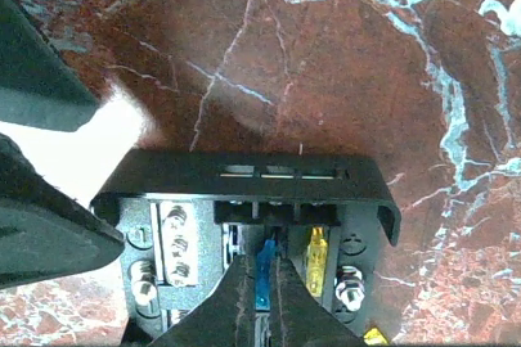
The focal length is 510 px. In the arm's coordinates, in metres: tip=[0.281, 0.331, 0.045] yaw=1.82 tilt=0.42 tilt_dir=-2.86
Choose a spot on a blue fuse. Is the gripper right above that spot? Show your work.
Blue fuse: at (269, 249)
Spot straight below the gripper: (253, 214)
Gap right in the image ≈ 0.006 m
Gap up in the image ≈ 0.003 m
Image right, in the arm's axes = (cos(yaw), sin(yaw)) = (cos(1.82), sin(1.82)) = (-0.247, 0.969)
Image up, in the arm's axes = (-sin(yaw), cos(yaw)) = (-0.969, -0.247)
Move = gap right × image right + gap up × image up = 0.006 × (-0.247, 0.969) + 0.003 × (-0.969, -0.247) = (-0.004, 0.005) m
Target = tip + move = (0.281, 0.331) + (-0.004, 0.005) = (0.277, 0.336) m
Distance to move = √((-0.004)² + 0.005²) = 0.006 m
Lined up (within 0.02 m)? 0.006 < 0.02, so yes
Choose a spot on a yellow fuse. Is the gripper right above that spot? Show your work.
Yellow fuse: at (318, 249)
Spot straight below the gripper: (253, 214)
Gap right in the image ≈ 0.020 m
Gap up in the image ≈ 0.003 m
Image right, in the arm's axes = (cos(yaw), sin(yaw)) = (cos(1.82), sin(1.82)) = (-0.247, 0.969)
Image up, in the arm's axes = (-sin(yaw), cos(yaw)) = (-0.969, -0.247)
Move = gap right × image right + gap up × image up = 0.020 × (-0.247, 0.969) + 0.003 × (-0.969, -0.247) = (-0.008, 0.019) m
Target = tip + move = (0.281, 0.331) + (-0.008, 0.019) = (0.273, 0.350) m
Distance to move = √((-0.008)² + 0.019²) = 0.021 m
Lined up (within 0.02 m)? 0.021 ≥ 0.02, so no
